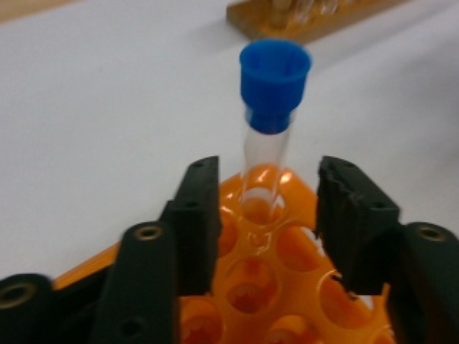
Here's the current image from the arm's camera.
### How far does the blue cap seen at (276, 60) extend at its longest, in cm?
2.2 centimetres.

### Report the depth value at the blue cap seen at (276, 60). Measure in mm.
71 millimetres.

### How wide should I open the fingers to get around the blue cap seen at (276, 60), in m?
0.014 metres.

